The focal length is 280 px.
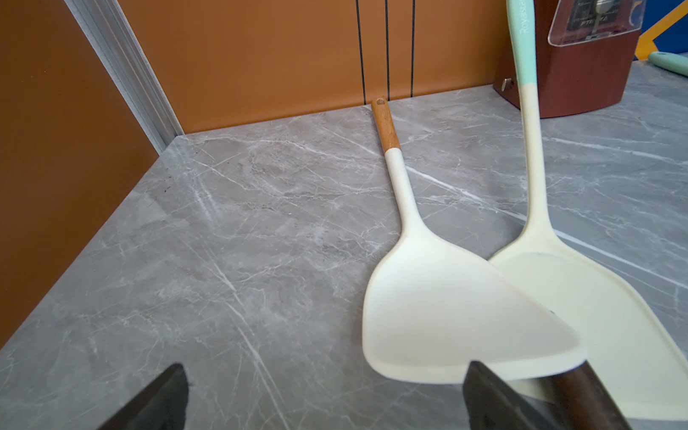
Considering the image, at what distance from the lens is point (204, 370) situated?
0.576 feet

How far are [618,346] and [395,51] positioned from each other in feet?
1.283

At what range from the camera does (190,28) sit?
0.390 meters

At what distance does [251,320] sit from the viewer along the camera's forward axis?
0.644ft

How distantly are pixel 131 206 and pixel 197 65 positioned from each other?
0.753 ft

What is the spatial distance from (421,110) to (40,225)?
0.455 meters

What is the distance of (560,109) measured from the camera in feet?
1.033

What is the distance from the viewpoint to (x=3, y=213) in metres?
0.255

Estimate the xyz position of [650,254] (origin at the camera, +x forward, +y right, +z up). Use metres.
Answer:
(0.194, 0.196, -0.024)

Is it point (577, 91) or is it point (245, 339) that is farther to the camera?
point (577, 91)

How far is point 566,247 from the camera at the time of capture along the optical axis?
19.7 cm

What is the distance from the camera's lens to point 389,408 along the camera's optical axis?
150 mm

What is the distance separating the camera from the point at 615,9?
0.279 m

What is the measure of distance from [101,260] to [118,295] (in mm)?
61

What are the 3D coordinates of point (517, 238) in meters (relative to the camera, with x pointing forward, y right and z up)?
(0.208, 0.122, -0.015)

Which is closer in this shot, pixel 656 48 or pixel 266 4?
pixel 266 4

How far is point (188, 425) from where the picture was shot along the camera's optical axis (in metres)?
0.155

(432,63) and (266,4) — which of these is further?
(432,63)

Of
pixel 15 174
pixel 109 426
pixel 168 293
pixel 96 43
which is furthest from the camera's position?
pixel 96 43

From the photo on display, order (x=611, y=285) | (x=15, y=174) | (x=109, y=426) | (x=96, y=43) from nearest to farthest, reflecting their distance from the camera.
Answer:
(x=109, y=426) → (x=611, y=285) → (x=15, y=174) → (x=96, y=43)

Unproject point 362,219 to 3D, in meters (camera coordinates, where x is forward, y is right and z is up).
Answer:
(0.253, 0.015, -0.003)

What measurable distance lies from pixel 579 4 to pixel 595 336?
0.280 meters

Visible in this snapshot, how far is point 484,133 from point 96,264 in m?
0.415
